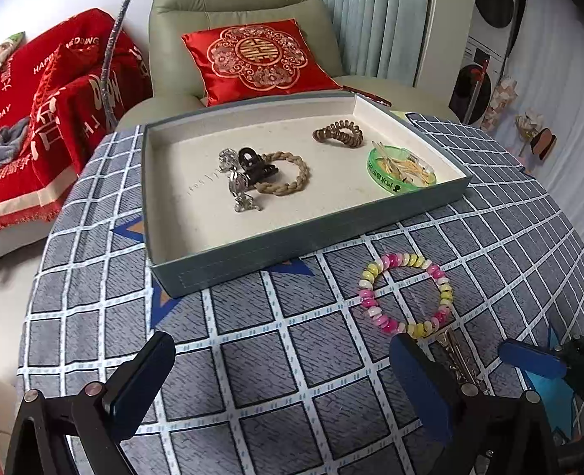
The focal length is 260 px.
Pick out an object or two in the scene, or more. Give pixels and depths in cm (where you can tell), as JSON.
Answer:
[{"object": "pink-and-yellow beaded bracelet", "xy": [406, 294]}, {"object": "grey checked tablecloth", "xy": [262, 375], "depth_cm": 12.1}, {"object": "braided tan bracelet", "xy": [293, 171]}, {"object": "round green dish", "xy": [400, 169], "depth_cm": 24.5}, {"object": "grey-blue tray", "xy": [278, 250], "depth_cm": 15.5}, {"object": "brown spiral hair tie", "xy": [338, 133]}]

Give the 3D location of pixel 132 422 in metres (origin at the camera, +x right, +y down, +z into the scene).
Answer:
(-0.052, 0.060, 0.056)

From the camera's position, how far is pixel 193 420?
100 mm

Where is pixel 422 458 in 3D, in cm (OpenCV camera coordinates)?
(7.4, 11.7, 8.8)

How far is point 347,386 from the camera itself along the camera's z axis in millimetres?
119

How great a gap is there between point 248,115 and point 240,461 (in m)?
0.329

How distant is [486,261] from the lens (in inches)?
7.28

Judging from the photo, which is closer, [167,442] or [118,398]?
[118,398]

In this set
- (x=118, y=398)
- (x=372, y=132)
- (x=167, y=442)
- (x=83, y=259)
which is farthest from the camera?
(x=372, y=132)

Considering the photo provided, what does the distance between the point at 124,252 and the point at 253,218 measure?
10.5 centimetres

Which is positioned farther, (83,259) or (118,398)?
(83,259)

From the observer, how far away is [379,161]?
239 mm

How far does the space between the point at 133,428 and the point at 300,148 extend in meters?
0.266

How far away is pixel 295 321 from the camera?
0.143 metres

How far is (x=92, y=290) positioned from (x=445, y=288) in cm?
25.3

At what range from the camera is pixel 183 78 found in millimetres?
729

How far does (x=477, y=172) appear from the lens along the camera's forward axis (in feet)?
0.968

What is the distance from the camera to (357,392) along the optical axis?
0.116m
